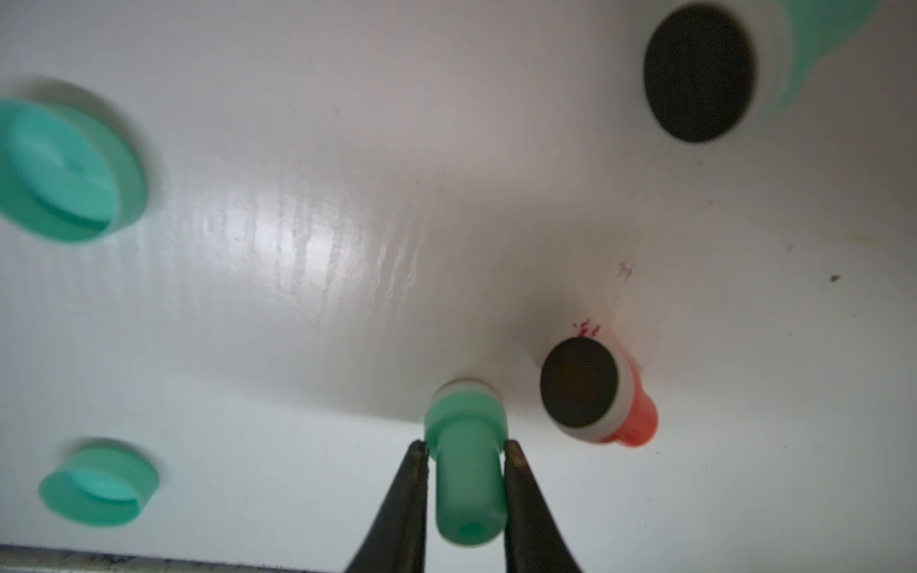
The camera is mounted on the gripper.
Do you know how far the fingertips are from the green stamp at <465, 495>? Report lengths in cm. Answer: 2.1 cm
